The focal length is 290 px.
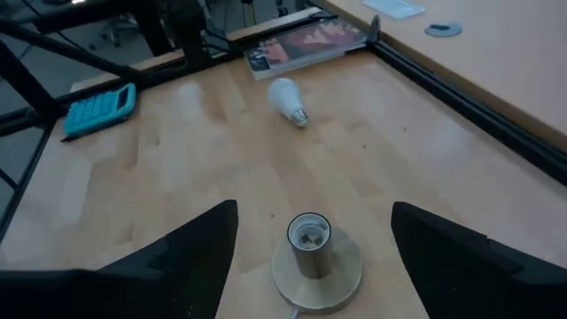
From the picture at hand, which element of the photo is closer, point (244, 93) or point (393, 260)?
point (393, 260)

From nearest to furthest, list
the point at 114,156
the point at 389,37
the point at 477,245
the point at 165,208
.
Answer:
1. the point at 477,245
2. the point at 165,208
3. the point at 114,156
4. the point at 389,37

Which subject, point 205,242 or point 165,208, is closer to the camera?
point 205,242

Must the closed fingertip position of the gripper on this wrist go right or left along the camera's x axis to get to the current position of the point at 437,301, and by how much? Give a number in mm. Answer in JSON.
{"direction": "right", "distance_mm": 32}

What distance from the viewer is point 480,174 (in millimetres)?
369

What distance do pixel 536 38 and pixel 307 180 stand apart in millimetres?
535

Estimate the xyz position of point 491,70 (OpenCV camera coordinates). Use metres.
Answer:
(0.359, -0.158, 0.501)

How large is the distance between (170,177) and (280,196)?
19.0 cm

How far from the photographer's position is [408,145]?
41.9 centimetres

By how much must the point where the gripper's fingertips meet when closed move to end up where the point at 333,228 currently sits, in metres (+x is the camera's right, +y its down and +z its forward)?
(0.047, 0.062, 0.238)

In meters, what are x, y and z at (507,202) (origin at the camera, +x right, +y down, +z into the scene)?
(0.263, 0.049, 0.340)

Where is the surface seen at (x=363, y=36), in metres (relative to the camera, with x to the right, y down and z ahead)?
(0.170, -0.270, 0.628)

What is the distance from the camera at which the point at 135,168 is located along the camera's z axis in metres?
0.49

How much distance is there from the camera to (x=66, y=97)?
693 mm

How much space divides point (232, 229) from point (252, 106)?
1.577 ft

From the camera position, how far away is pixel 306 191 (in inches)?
15.55

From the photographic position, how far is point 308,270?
294 millimetres

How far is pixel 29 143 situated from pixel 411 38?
863 millimetres

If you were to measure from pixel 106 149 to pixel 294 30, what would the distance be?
0.50 metres

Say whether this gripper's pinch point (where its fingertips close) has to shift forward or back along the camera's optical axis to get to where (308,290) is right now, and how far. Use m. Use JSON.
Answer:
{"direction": "forward", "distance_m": 0.194}

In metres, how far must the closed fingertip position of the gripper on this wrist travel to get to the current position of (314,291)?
0.23

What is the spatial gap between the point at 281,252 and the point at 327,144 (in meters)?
0.19

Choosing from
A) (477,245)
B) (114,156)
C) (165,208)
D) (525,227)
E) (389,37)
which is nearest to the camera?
(477,245)

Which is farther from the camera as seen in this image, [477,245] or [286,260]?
[286,260]

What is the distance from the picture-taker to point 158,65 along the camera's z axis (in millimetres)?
738

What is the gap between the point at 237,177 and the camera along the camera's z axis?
43.7 cm

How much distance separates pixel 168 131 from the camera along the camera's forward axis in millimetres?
554
